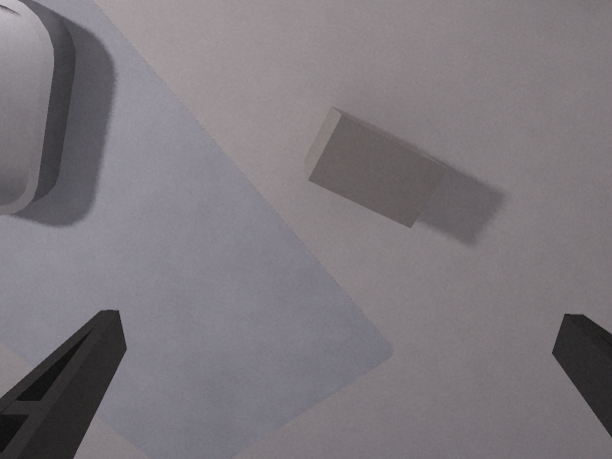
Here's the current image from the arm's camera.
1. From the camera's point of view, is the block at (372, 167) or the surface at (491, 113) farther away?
the surface at (491, 113)
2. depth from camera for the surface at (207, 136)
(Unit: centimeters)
roughly 31.3 centimeters
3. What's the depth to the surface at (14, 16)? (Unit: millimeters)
roughly 271 millimeters
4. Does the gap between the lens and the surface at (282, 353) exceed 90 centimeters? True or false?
false
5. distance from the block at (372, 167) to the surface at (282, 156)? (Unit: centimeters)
roughly 7.9 centimeters
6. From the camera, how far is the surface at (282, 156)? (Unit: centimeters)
roughly 32.3 centimeters
